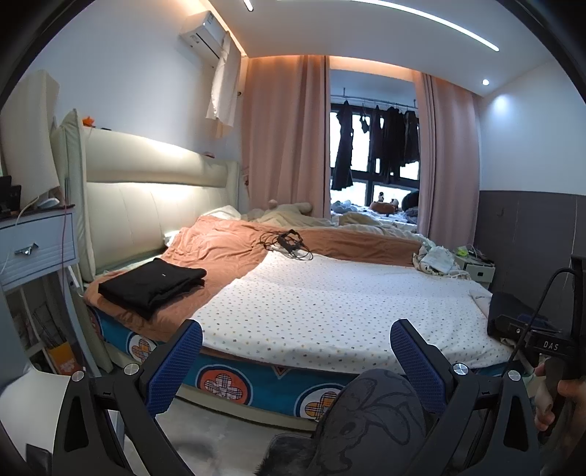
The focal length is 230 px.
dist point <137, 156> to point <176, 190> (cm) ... 41.6
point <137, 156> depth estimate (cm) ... 83.7
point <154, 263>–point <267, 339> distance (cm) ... 53.4
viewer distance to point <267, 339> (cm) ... 50.1
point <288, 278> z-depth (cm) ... 95.2
